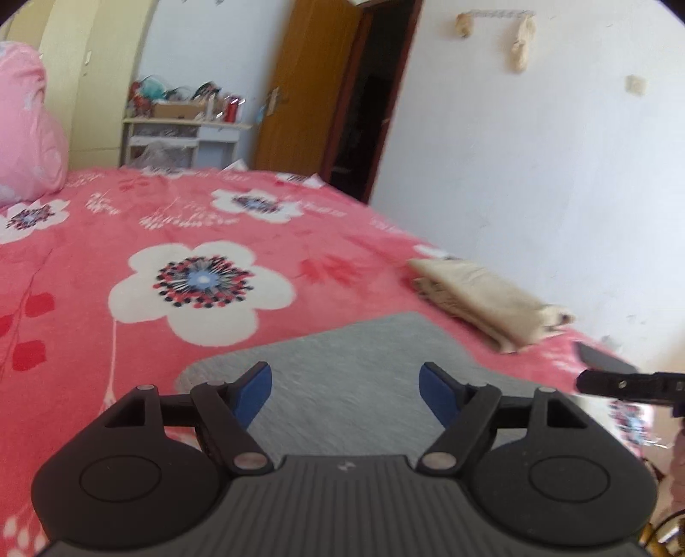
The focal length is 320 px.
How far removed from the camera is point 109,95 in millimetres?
1299

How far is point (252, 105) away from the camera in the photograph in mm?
2166

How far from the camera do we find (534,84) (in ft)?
3.57

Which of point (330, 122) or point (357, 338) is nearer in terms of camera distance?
point (357, 338)

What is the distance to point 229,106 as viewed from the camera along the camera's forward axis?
6.211ft

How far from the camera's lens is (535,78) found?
107.1 cm

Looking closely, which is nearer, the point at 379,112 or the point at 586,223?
the point at 586,223

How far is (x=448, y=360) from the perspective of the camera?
26.6 cm

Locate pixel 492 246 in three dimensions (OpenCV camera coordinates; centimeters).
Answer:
(74.3, -22.2, 146.8)

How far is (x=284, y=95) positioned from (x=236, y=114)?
393 mm

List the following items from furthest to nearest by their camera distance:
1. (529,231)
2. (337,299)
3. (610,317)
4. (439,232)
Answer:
(439,232)
(529,231)
(610,317)
(337,299)

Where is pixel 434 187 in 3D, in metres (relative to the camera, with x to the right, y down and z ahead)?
(0.525, -0.604, 1.749)

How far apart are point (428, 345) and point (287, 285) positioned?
8.75 inches

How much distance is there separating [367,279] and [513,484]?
467 mm

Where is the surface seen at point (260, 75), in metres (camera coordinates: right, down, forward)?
(-0.679, -1.748, 2.096)

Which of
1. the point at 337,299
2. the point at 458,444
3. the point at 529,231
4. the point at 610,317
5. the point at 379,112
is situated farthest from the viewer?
the point at 379,112

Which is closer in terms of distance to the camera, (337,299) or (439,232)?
(337,299)

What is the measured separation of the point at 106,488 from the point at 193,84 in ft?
8.79

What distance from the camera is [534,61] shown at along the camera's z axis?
3.423 feet

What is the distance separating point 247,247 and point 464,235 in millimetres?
1373

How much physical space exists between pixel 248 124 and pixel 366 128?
1252 millimetres

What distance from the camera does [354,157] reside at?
117.00 inches

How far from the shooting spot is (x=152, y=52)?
153.3 cm
